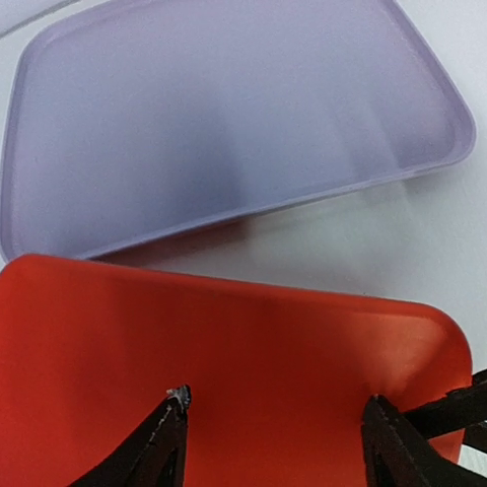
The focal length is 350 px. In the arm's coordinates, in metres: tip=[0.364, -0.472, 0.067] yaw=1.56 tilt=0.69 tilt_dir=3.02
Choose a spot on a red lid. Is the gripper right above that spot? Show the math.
Red lid: at (217, 355)
Where the gripper would land: (277, 414)
Offset right in the picture ≈ -0.018 m
Offset up in the picture ≈ 0.018 m
Picture right, in the arm's axes = (cos(yaw), sin(yaw)) = (cos(1.56), sin(1.56)) = (0.011, 1.000)
Picture up, in the arm's axes = (-sin(yaw), cos(yaw)) = (-1.000, 0.011)
Move = offset right × picture right + offset up × picture up = -0.018 × (0.011, 1.000) + 0.018 × (-1.000, 0.011) = (-0.018, -0.018) m
New position = tip + move = (0.364, -0.472) + (-0.018, -0.018) = (0.346, -0.490) m
Distance to move = √((-0.018)² + (-0.018)²) = 0.025 m
Lined up (within 0.02 m)? 0.025 ≥ 0.02, so no
